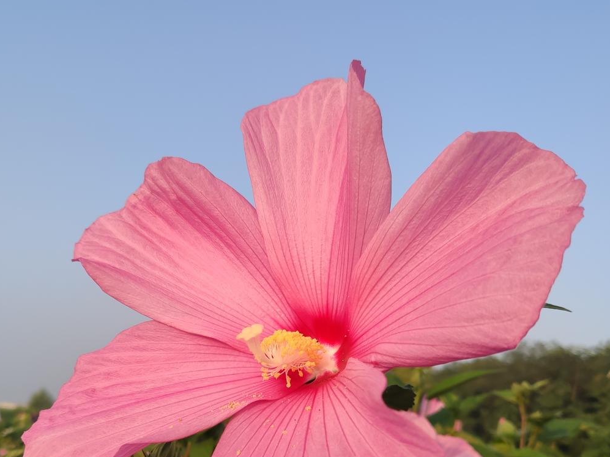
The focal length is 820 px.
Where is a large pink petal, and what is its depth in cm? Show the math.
Position in the image: (319, 187)
Endpoints: (314, 325), (322, 82)
Size in the image = sqrt((322 - 314)^2 + (325 - 82)^2) = 243 px
Real size: about 8.3 cm
Distance = focal length * real size / size in the image = 820 * 8.3 / 243 = 28.0 cm
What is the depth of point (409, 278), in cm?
25.2
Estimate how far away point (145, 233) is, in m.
0.30
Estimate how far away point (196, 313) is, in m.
0.30
